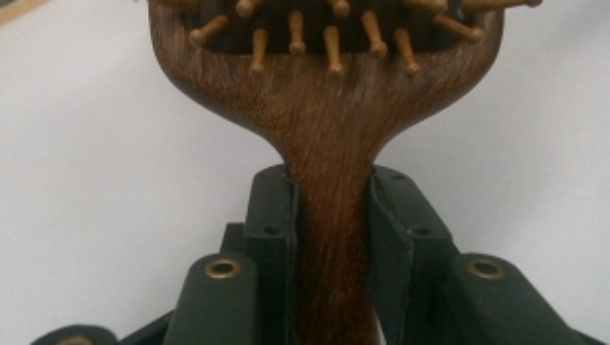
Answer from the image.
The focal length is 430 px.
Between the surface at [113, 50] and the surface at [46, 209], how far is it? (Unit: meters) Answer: 0.130
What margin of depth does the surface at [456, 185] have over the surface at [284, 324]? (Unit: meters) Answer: 0.108
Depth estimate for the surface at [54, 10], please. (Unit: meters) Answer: 0.332
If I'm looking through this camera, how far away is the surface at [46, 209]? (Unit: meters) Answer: 0.196
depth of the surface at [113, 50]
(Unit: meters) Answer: 0.281
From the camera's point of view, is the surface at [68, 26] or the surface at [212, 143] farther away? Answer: surface at [68, 26]
